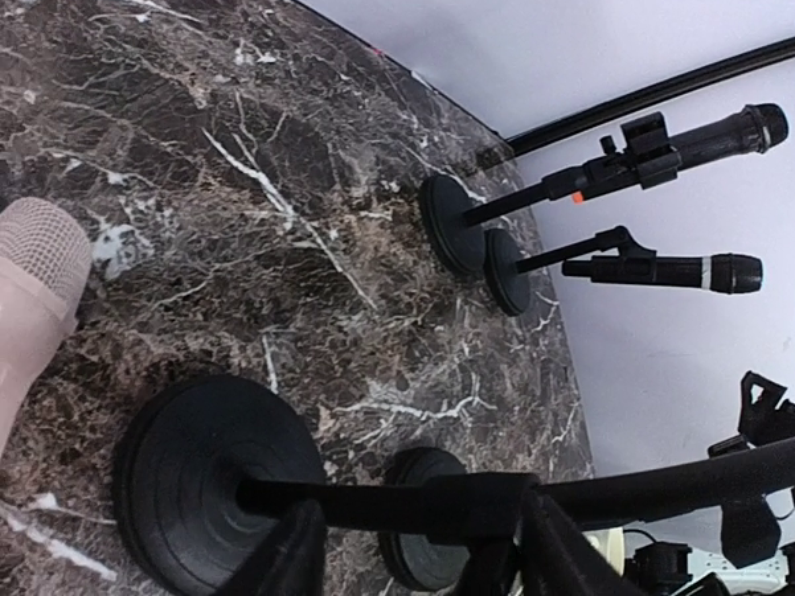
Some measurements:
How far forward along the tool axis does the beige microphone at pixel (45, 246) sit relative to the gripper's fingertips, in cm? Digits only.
4.2
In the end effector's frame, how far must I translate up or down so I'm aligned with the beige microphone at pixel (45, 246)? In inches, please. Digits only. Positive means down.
-2.0
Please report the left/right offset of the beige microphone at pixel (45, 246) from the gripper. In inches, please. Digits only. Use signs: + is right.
-4.7
